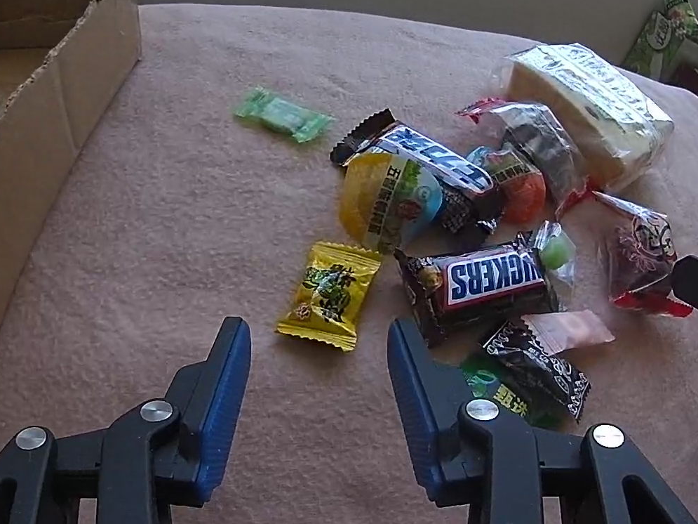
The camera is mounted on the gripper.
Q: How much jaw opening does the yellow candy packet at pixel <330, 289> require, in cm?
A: Maybe 2.5 cm.
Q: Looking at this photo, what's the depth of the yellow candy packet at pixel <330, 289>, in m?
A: The yellow candy packet at pixel <330, 289> sits about 0.155 m away.
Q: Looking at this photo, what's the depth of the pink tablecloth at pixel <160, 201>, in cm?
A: 17.7 cm, roughly.
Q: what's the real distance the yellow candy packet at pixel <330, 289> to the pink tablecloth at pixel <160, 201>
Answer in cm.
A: ~8.2 cm
